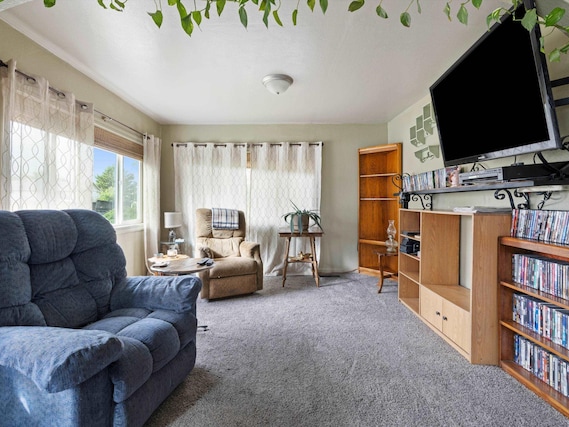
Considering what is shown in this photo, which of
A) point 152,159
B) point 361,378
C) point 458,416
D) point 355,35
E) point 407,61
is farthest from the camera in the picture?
point 152,159

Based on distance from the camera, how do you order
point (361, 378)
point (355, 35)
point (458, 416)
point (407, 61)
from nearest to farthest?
point (458, 416)
point (361, 378)
point (355, 35)
point (407, 61)

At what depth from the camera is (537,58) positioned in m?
1.60

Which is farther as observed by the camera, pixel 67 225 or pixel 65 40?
pixel 65 40

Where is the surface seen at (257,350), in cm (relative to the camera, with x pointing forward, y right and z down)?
(214, -21, 104)

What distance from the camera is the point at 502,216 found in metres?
2.02

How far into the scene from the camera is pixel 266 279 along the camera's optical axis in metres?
4.14

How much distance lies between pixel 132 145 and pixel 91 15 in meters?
1.92

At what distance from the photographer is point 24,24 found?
6.42ft

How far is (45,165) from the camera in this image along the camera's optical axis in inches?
83.0

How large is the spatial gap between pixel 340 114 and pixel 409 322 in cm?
278

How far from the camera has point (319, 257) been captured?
176 inches

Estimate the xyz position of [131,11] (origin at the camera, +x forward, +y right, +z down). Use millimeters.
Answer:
(1843, -1020, -1342)

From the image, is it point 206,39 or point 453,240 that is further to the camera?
point 453,240

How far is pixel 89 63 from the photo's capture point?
2522mm

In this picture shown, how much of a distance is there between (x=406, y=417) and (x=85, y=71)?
371 cm

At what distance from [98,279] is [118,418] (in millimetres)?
887

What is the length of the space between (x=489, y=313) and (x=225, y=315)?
2.18 m

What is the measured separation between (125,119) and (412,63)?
10.6ft

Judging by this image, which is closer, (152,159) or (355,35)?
(355,35)

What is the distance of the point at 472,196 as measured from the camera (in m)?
2.62

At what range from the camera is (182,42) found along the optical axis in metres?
2.21

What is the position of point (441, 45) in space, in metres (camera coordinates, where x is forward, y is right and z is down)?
(2.32, 1.24, -1.34)
